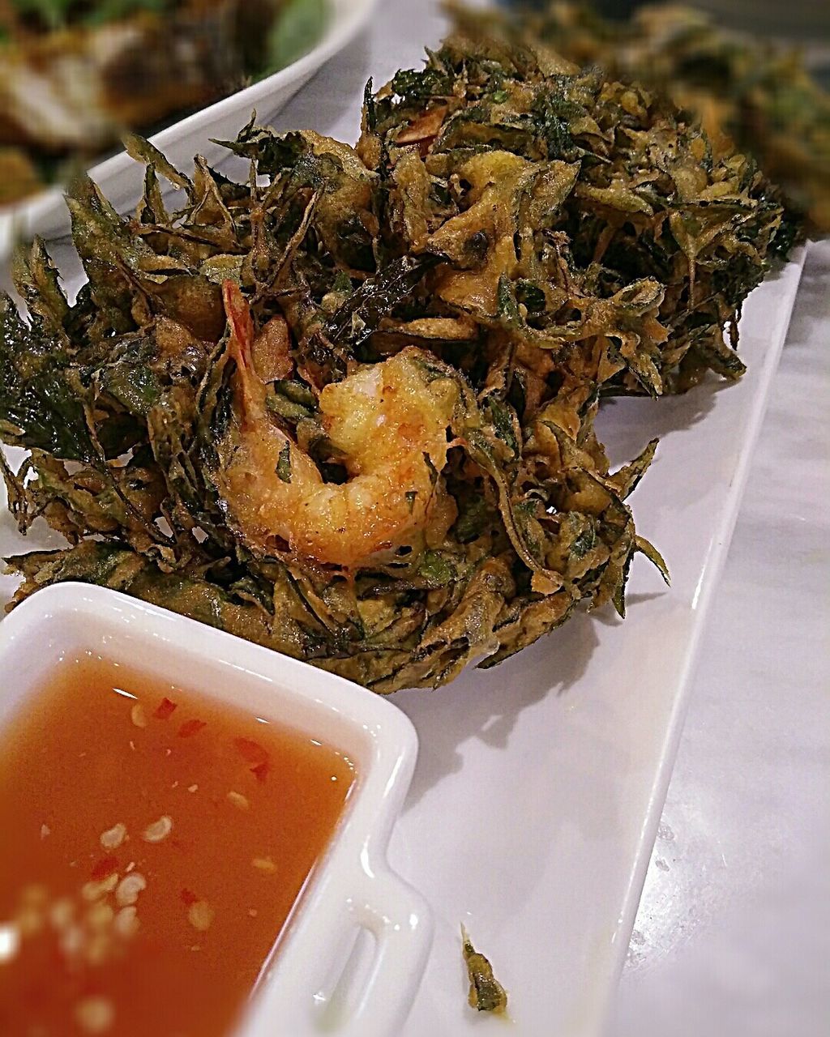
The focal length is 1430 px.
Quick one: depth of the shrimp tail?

10.8 in

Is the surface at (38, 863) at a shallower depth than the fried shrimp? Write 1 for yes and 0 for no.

1

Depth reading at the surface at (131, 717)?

9.7 in

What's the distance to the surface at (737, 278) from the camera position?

13.4 in

